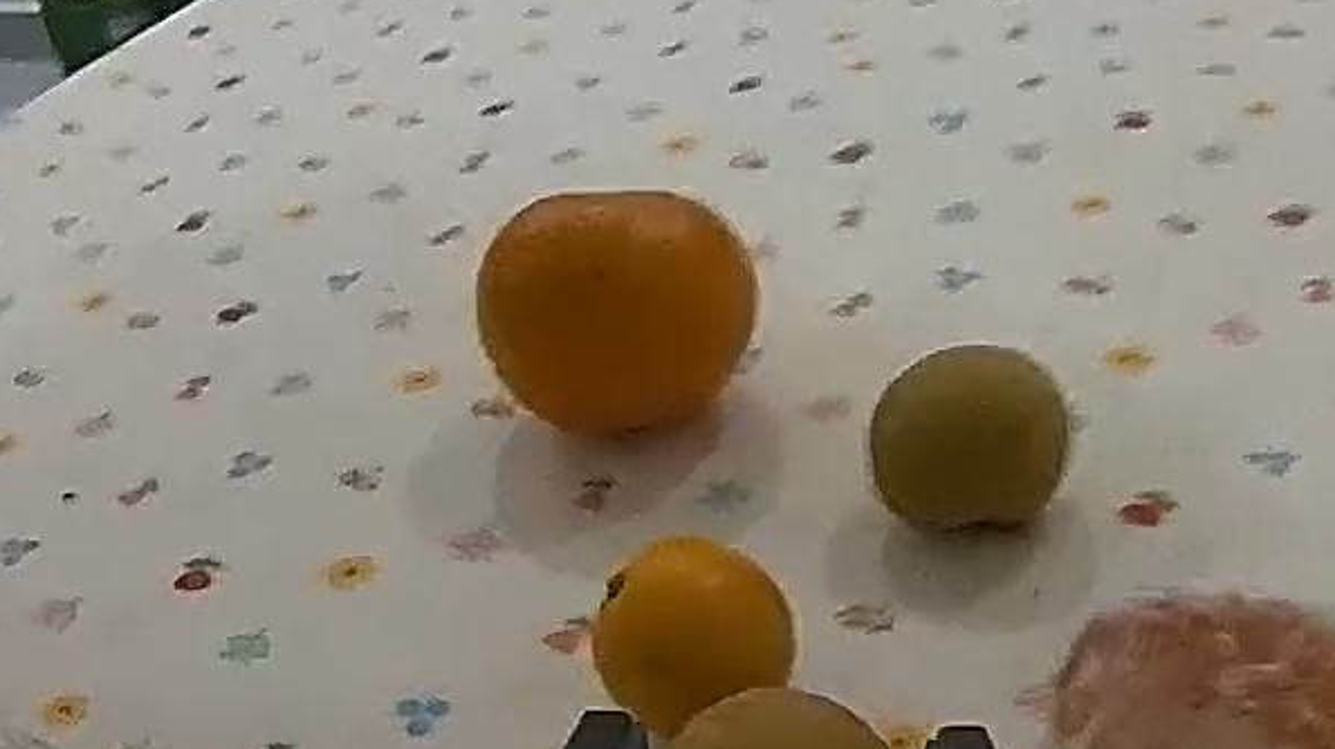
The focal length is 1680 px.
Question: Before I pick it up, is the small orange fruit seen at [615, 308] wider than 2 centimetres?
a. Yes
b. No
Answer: a

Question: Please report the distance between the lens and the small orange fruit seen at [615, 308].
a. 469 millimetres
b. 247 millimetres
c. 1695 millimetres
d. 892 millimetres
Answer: b

